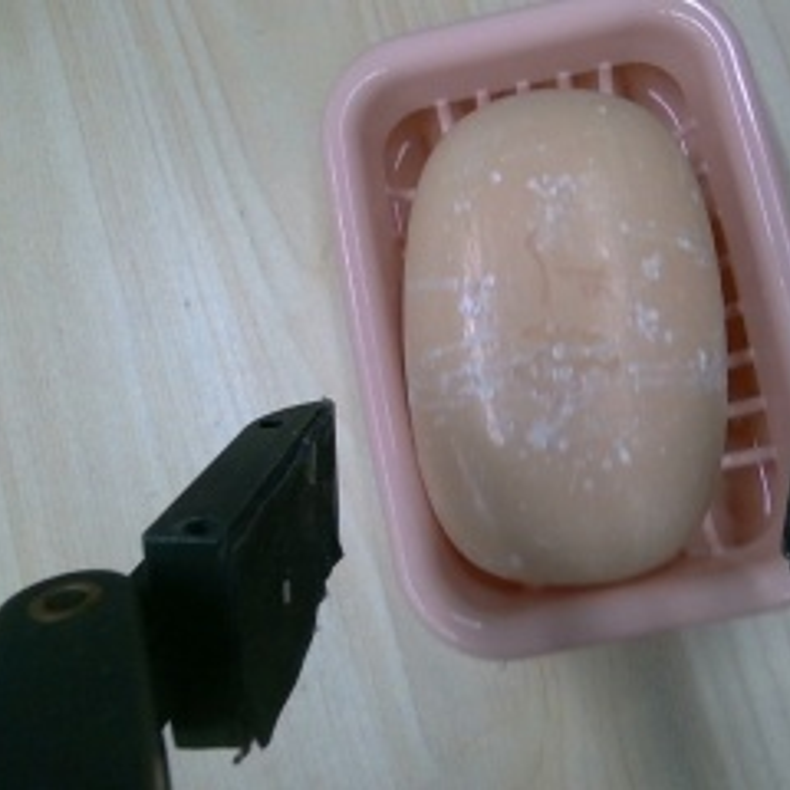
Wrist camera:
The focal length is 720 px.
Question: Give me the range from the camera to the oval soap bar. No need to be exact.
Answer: 0.12 m

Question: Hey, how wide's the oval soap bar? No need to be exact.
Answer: 0.06 m

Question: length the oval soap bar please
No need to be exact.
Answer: 0.09 m

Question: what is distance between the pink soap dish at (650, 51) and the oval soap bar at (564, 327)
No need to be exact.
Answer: 0.06 m

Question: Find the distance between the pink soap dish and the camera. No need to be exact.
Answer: 0.14 m

